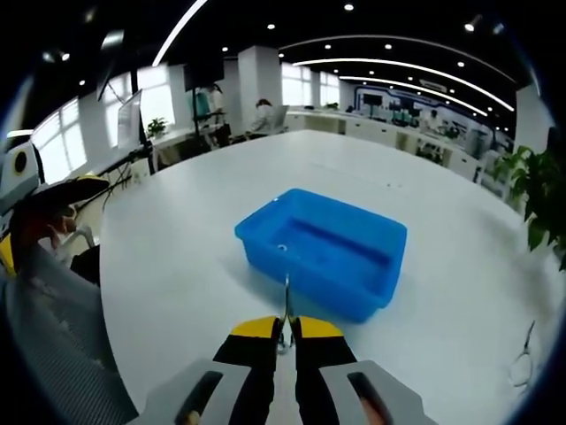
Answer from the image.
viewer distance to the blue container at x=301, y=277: 16.9 cm.
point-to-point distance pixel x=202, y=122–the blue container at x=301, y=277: 239.1 cm.
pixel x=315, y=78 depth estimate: 450.7 cm.
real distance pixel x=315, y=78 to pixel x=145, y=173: 628.5 cm.
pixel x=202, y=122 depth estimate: 186.8 cm.
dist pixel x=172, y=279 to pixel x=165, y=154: 305.4 cm.
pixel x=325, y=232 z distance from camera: 25.9 cm.
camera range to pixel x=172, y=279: 20.1 cm.
